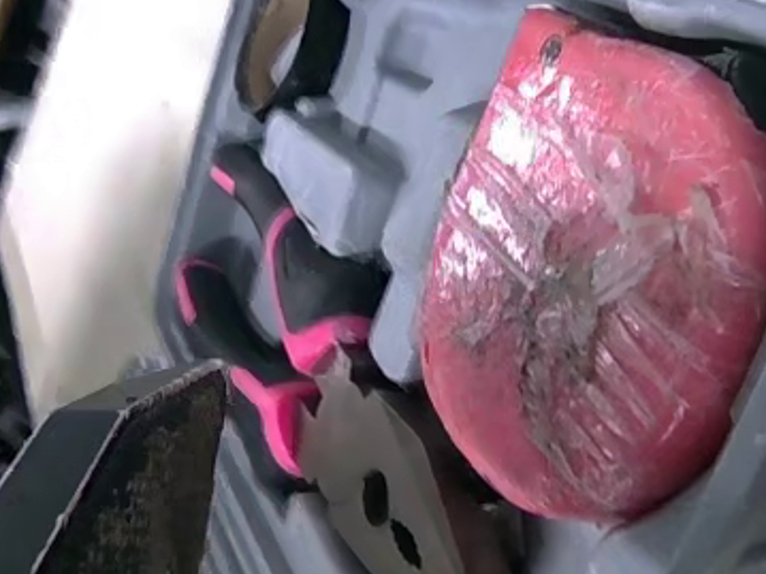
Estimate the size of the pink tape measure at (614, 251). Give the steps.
Real size ≈ 5.3 cm
Edge pixels: (509, 499), (695, 63)
Size in pixels = √((695 − 509)² + (499 − 63)²) = 474 px
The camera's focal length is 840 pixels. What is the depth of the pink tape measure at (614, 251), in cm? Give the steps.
Depth = focal length × real size / size in pixels = 840 × 5.3 / 474 = 9.4 cm
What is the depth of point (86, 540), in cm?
6.3
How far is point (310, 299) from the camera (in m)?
0.156
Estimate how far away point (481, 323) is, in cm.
10.5
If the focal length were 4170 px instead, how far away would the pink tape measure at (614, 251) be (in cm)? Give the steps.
Depth = focal length × real size / size in pixels = 4170 × 5.3 / 474 = 46.6 cm
